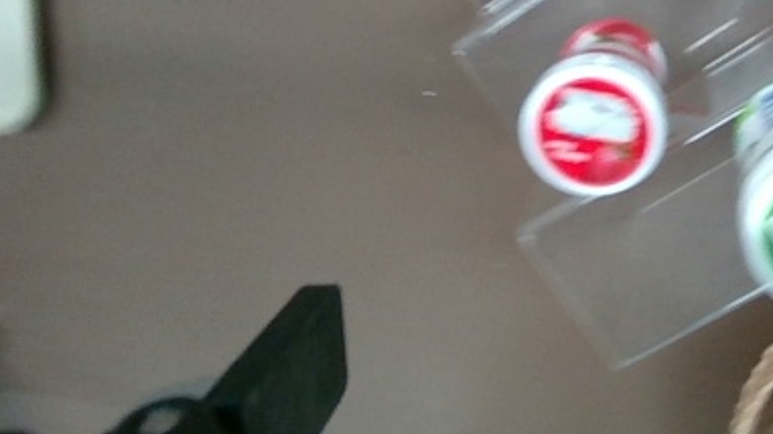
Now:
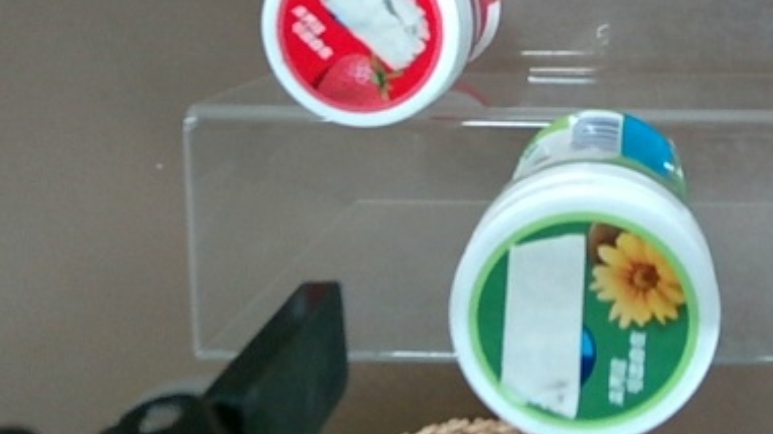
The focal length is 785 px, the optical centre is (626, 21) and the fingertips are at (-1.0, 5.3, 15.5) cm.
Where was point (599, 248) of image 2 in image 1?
out of view
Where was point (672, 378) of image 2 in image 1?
out of view
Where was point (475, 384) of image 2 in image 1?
out of view
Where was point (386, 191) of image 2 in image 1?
[664, 207]
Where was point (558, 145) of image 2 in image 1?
[757, 127]
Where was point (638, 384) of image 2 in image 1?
out of view
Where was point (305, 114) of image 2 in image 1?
[592, 198]
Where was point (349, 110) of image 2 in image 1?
[619, 181]
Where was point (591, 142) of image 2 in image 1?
out of view
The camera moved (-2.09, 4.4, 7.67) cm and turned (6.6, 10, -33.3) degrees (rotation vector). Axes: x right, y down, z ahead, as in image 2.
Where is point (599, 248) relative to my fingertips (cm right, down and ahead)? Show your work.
Match in image 1: out of view, so can't triangulate
Depth ≈ 15.3 cm
Right of the camera = (x - centre x) * depth / focal length = (599 - 626) * 15.3 / 785 = -0.5 cm
Down from the camera = (y - centre y) * depth / focal length = (248 - 21) * 15.3 / 785 = 4.4 cm
Offset = (right, down, depth) - fingertips = (-0.5, 4.4, 15.3) - (-1.0, 5.3, 15.5) = (0.5, -0.9, -0.2) cm
Between the fingers? yes
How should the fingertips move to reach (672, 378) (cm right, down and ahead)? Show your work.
Match in image 1: out of view, so can't triangulate
Depth ≈ 15.5 cm
Right of the camera = (x - centre x) * depth / focal length = (672 - 626) * 15.5 / 785 = 0.9 cm
Down from the camera = (y - centre y) * depth / focal length = (378 - 21) * 15.5 / 785 = 7.0 cm
Offset = (right, down, depth) - fingertips = (0.9, 7.0, 15.5) - (-1.0, 5.3, 15.5) = (1.9, 1.7, 0.0) cm
Between the fingers? no
